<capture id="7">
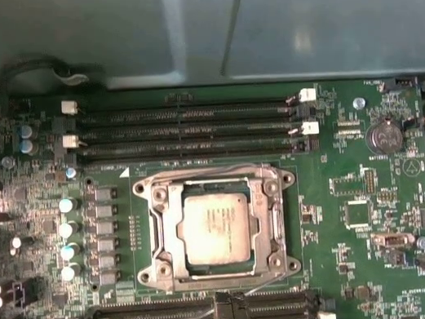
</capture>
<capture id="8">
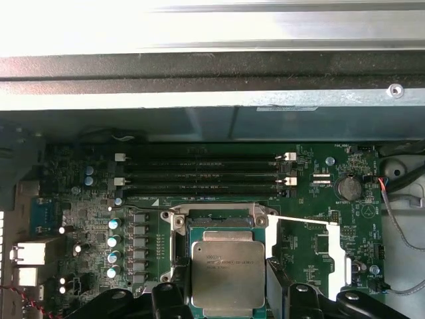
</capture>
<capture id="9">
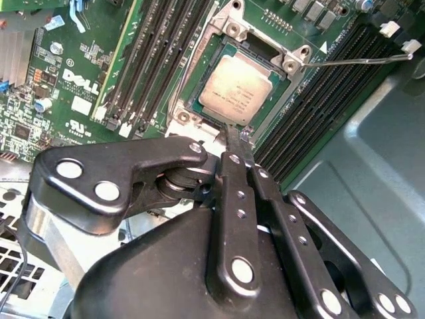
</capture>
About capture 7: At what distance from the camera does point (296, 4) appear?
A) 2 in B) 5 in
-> B) 5 in
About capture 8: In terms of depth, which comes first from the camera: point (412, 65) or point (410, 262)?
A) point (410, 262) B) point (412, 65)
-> B) point (412, 65)
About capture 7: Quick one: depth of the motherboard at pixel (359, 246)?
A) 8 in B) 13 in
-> A) 8 in
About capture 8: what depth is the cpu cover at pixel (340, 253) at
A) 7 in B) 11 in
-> A) 7 in
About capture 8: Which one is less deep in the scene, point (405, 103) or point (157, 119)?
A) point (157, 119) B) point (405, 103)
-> B) point (405, 103)
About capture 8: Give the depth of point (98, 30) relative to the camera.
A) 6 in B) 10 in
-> B) 10 in
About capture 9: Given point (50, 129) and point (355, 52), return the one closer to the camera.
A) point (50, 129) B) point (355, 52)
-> B) point (355, 52)
